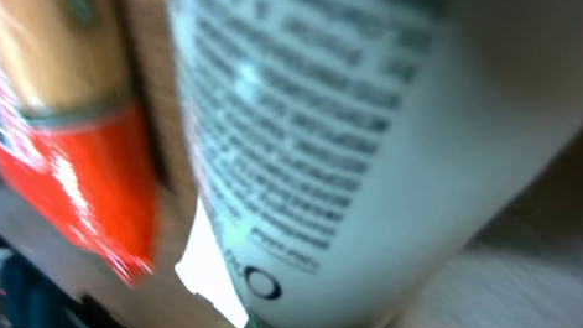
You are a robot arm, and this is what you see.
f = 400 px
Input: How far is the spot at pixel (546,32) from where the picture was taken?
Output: It's roughly 3.7cm from the lens.
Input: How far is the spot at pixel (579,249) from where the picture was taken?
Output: It's roughly 7.2cm from the lens.
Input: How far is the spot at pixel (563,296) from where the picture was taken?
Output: It's roughly 7.9cm from the lens.
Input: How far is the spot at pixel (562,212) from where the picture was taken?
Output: It's roughly 7.1cm from the lens.
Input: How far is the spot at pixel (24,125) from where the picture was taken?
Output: It's roughly 11.6cm from the lens.
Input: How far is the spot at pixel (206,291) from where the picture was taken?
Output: It's roughly 19.0cm from the lens.
